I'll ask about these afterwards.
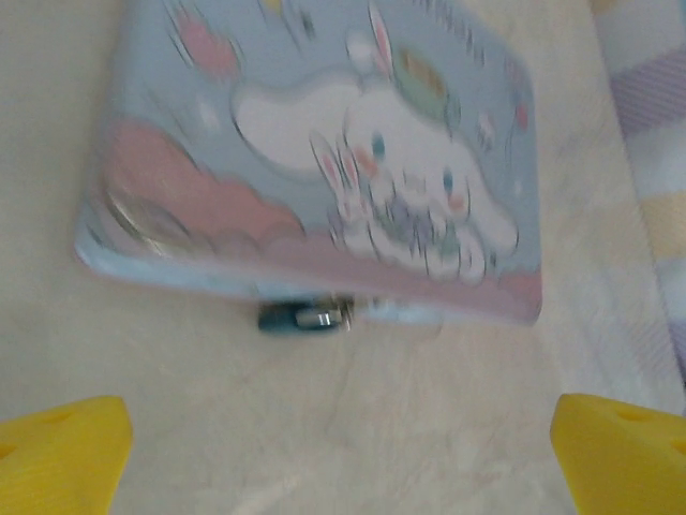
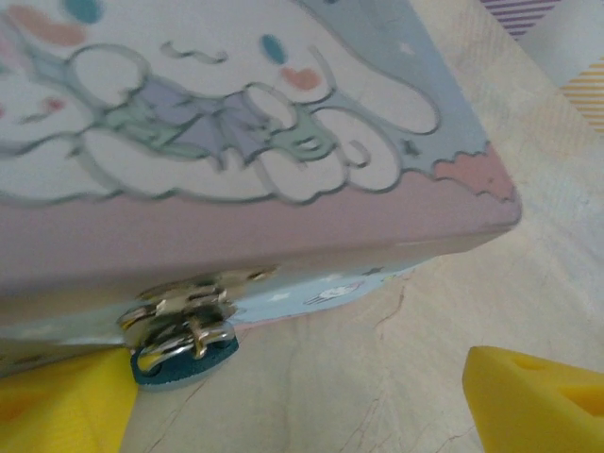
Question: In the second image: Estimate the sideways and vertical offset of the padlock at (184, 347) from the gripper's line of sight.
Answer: left: 2.4 cm, up: 1.5 cm

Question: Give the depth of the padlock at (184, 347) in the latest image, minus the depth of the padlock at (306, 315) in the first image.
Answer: -8.1 cm

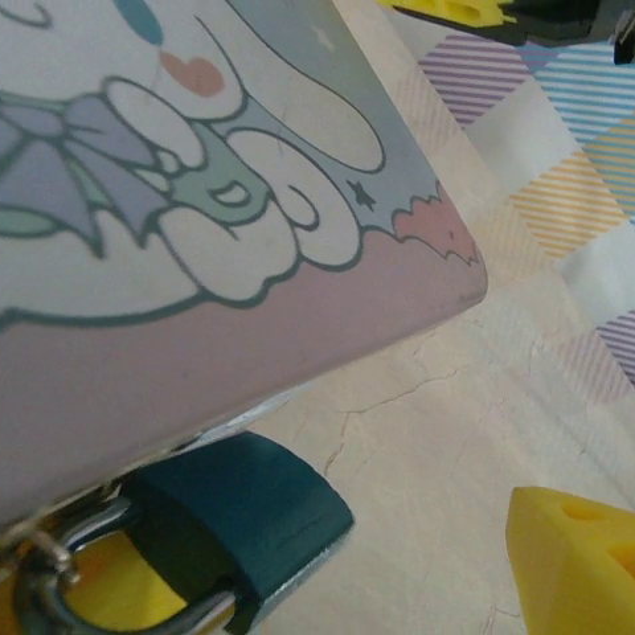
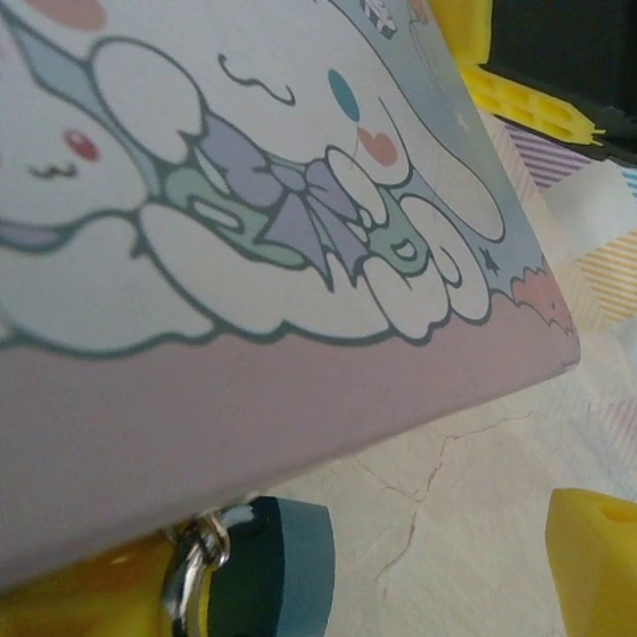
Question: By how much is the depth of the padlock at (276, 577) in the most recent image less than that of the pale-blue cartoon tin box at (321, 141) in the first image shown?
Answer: 3.4 cm

